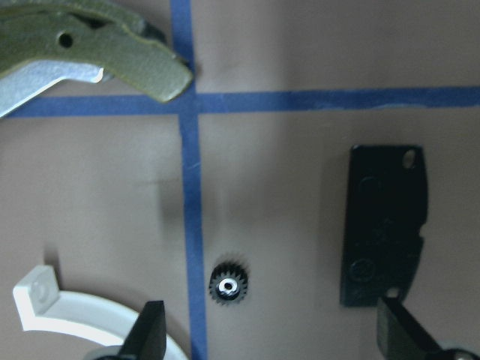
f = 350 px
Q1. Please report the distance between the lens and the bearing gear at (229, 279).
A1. Approximately 8 in.

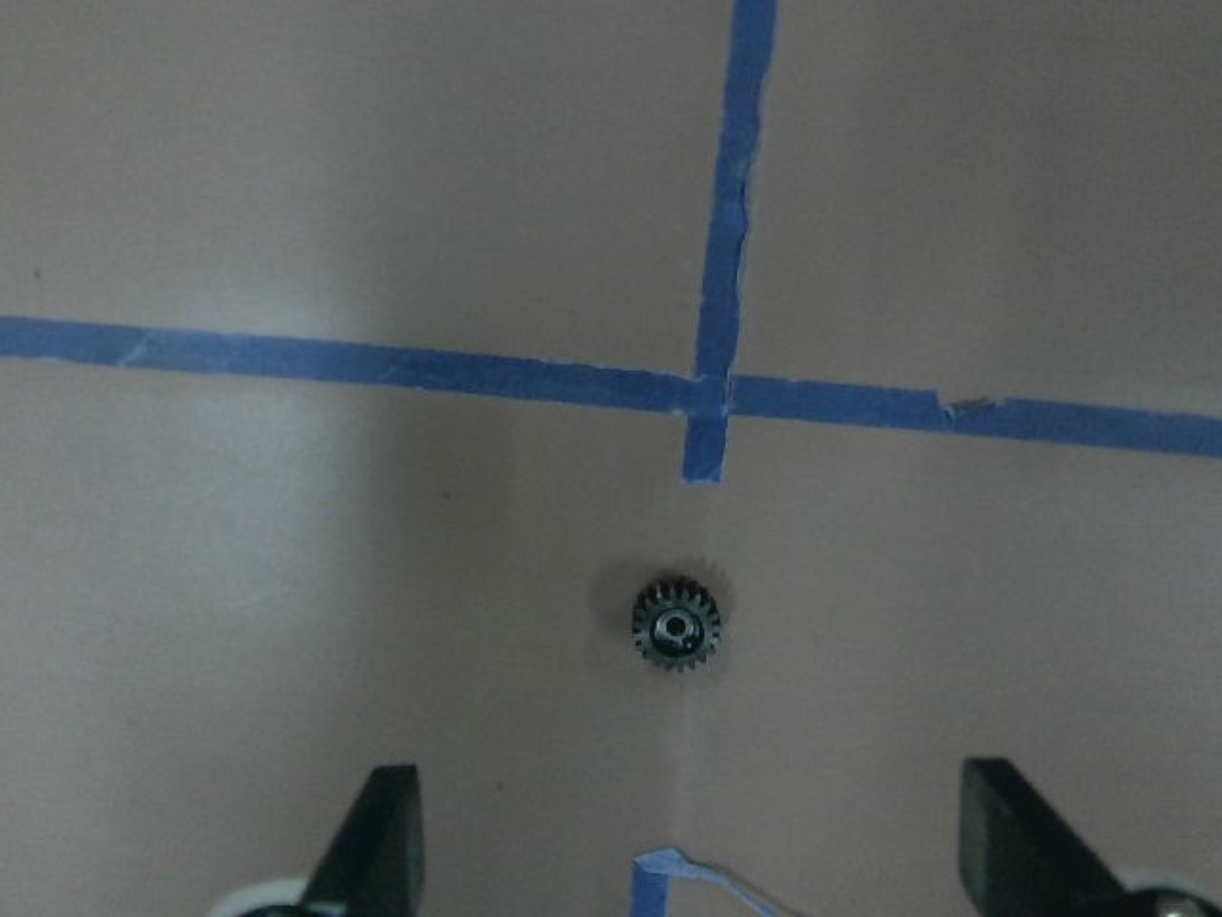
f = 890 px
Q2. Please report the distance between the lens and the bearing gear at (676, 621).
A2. Approximately 9 in.

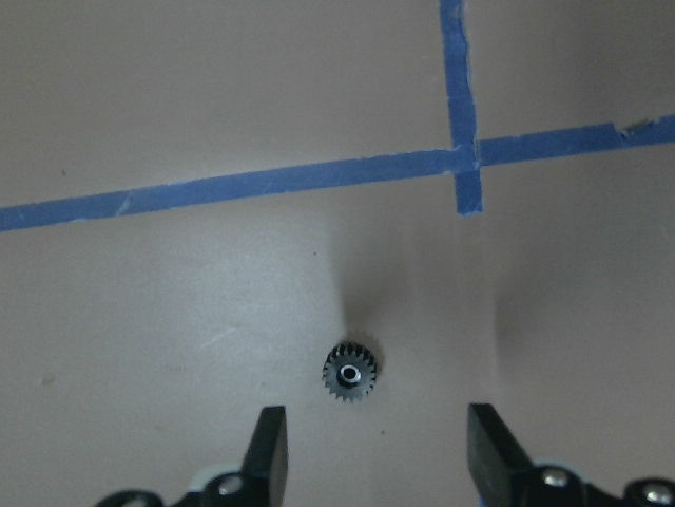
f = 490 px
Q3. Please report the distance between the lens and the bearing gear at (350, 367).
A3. Approximately 8 in.

